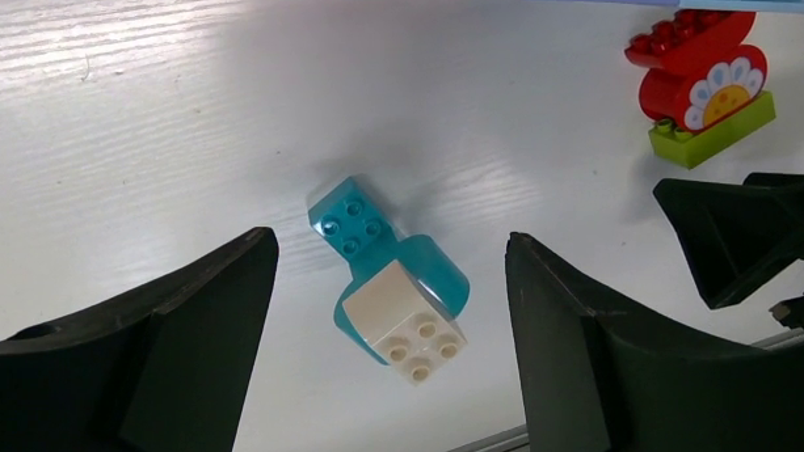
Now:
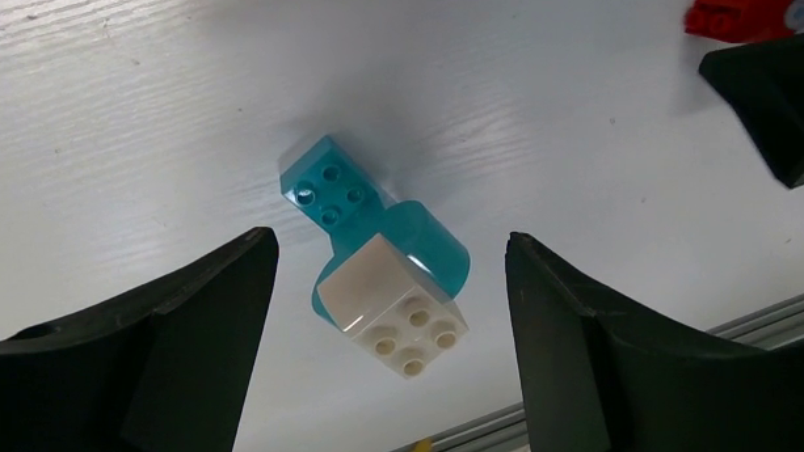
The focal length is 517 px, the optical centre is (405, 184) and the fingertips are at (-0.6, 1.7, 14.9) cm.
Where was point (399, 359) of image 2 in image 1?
[409, 366]
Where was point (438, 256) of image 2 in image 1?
[443, 282]
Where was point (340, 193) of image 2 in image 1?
[360, 226]
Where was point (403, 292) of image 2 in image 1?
[414, 308]
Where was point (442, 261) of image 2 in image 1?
[446, 286]
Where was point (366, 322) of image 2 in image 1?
[383, 333]
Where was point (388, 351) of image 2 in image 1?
[400, 358]
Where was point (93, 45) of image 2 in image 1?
[165, 96]
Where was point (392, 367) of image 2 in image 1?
[402, 373]
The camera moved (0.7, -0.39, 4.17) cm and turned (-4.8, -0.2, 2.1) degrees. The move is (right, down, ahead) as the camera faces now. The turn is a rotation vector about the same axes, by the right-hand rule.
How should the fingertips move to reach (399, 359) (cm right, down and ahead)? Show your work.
Same point in image 1: (409, 366)
Lens distortion: small
Without the rotation = (409, 366) rotated by (4.8, 0.2, -2.1) degrees = (416, 318)
Shift in y = 318 - 359 = -41 px
Pixels from centre = 318 - 184 = 134 px
Depth = (focal length × move down - pixels from centre × move ahead) / shift = (517 × (-0.39) - 134 × 4.17) / (-41) = (-201.63 - 558.78) / (-41) = -760.41 / (-41) = 18.5 cm
Right of the camera = (x - centre x) × depth / focal length = (399 - 405) × 18.5 / 517 = -0.2 cm
Down from the camera = (y - centre y) × depth / focal length = (359 - 184) × 18.5 / 517 = 6.3 cm
From the fingertips = (right, down, depth) - fingertips = (-0.2, 6.3, 18.5) - (-0.6, 1.7, 14.9) = (0.4, 4.6, 3.6) cm
Is that point where the fingertips would close? no
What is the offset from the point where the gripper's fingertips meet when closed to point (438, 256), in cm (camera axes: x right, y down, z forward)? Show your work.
Same point in image 1: (443, 282)
Lens distortion: small
Without the rotation = (443, 282) rotated by (4.8, 0.2, -2.1) degrees = (447, 236)
Shift in y = 236 - 256 = -20 px
Pixels from centre = 236 - 184 = 52 px
Depth = (focal length × move down - pixels from centre × move ahead) / shift = (517 × (-0.39) - 52 × 4.17) / (-20) = (-201.63 - 216.84) / (-20) = -418.47 / (-20) = 20.9 cm
Right of the camera = (x - centre x) × depth / focal length = (438 - 405) × 20.9 / 517 = 1.3 cm
Down from the camera = (y - centre y) × depth / focal length = (256 - 184) × 20.9 / 517 = 2.9 cm
From the fingertips = (right, down, depth) - fingertips = (1.3, 2.9, 20.9) - (-0.6, 1.7, 14.9) = (1.9, 1.2, 6.0) cm
Is that point where the fingertips would close? no
